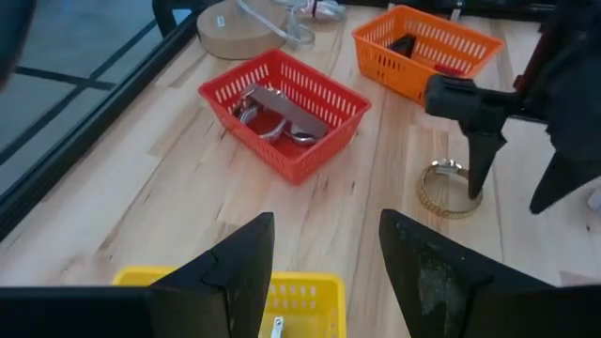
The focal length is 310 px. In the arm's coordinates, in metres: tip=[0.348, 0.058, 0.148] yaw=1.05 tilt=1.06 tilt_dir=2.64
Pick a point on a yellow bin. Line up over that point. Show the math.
Yellow bin: at (305, 296)
Where the gripper would land: (327, 317)
Gap right in the image ≈ -0.015 m
Gap up in the image ≈ 0.018 m
Image right, in the arm's axes = (cos(yaw), sin(yaw)) = (cos(1.05), sin(1.05)) = (0.498, 0.867)
Image up, in the arm's axes = (-sin(yaw), cos(yaw)) = (-0.867, 0.498)
Move = gap right · image right + gap up · image up = -0.015 · (0.498, 0.867) + 0.018 · (-0.867, 0.498) = (-0.023, -0.004) m
Target = tip + move = (0.348, 0.058) + (-0.023, -0.004) = (0.325, 0.054) m
Distance to move = √((-0.023)² + (-0.004)²) = 0.023 m
Already lined up (within 0.02 m)? 0.023 ≥ 0.02, so no
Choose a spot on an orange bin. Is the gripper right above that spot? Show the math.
Orange bin: at (452, 47)
Where the gripper would land: (327, 317)
Gap right in the image ≈ 0.184 m
Gap up in the image ≈ 0.330 m
Image right, in the arm's axes = (cos(yaw), sin(yaw)) = (cos(1.05), sin(1.05)) = (0.498, 0.867)
Image up, in the arm's axes = (-sin(yaw), cos(yaw)) = (-0.867, 0.498)
Move = gap right · image right + gap up · image up = 0.184 · (0.498, 0.867) + 0.330 · (-0.867, 0.498) = (-0.194, 0.324) m
Target = tip + move = (0.348, 0.058) + (-0.194, 0.324) = (0.154, 0.382) m
Distance to move = √((-0.194)² + 0.324²) = 0.378 m
Lined up (within 0.02 m)? 0.378 ≥ 0.02, so no
